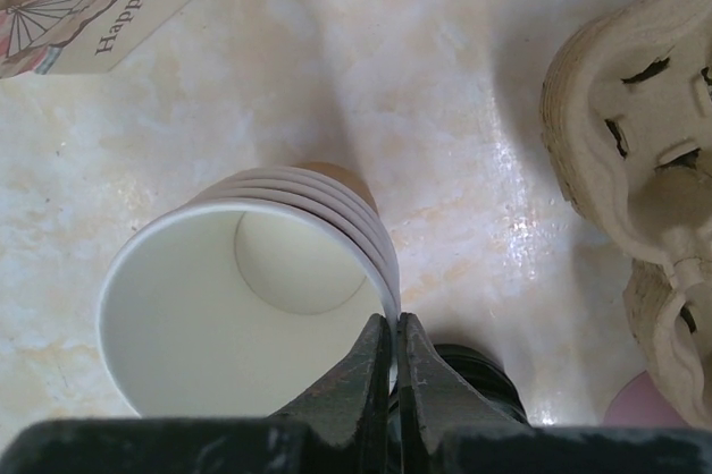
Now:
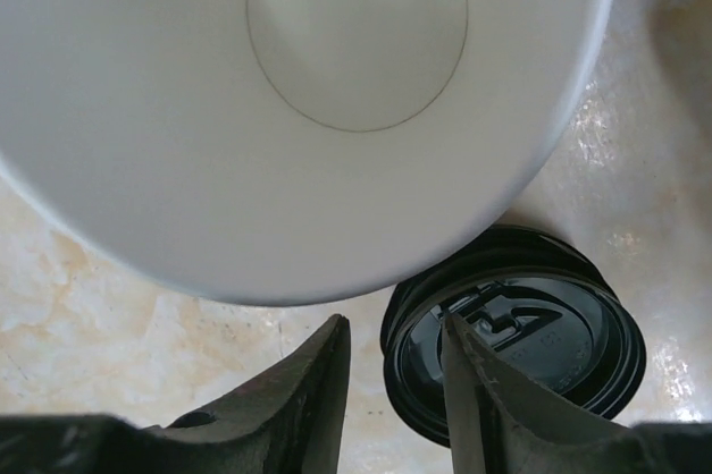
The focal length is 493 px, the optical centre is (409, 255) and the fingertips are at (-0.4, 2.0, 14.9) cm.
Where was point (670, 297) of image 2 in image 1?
[556, 407]
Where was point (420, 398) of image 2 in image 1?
[389, 454]
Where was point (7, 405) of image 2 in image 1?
[39, 404]
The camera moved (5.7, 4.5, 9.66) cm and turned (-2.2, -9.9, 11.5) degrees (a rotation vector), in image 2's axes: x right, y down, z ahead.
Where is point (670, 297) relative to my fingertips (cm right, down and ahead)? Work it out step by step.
Match in image 1: (556, 407)
Lens distortion: small
Corrected for the turn = (556, 407) rotated by (2.2, 9.9, -11.5) degrees = (680, 354)
Disparity in y = 354 - 297 = 57 px
Pixels from centre = 354 - 255 = 99 px
Depth = (focal length × move down - pixels from centre × move ahead) / disparity = (493 × 4.5 - 99 × 9.66) / 57 = (2218.5 - 956.34) / 57 = 1262.16 / 57 = 22.1 cm
Right of the camera = (x - centre x) × depth / focal length = (670 - 409) × 22.1 / 493 = 11.7 cm
Down from the camera = (y - centre y) × depth / focal length = (297 - 255) × 22.1 / 493 = 1.9 cm
From the fingertips = (right, down, depth) - fingertips = (11.7, 1.9, 22.1) - (-0.4, 2.0, 14.9) = (12.1, -0.1, 7.2) cm
Between the fingers? no
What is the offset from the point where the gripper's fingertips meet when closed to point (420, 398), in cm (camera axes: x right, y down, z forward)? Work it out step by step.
Match in image 1: (389, 454)
Lens distortion: small
Corrected for the turn = (389, 454) rotated by (2.2, 9.9, -11.5) degrees = (512, 427)
Disparity in x = 512 - 420 = 92 px
Pixels from centre = 512 - 409 = 103 px
Depth = (focal length × move right - pixels from centre × move ahead) / disparity = (493 × 5.7 - 103 × 9.66) / 92 = (2810.1 - 994.98) / 92 = 1815.12 / 92 = 19.7 cm
Right of the camera = (x - centre x) × depth / focal length = (420 - 409) × 19.7 / 493 = 0.4 cm
Down from the camera = (y - centre y) × depth / focal length = (398 - 255) × 19.7 / 493 = 5.7 cm
From the fingertips = (right, down, depth) - fingertips = (0.4, 5.7, 19.7) - (-0.4, 2.0, 14.9) = (0.8, 3.7, 4.8) cm
Between the fingers? no
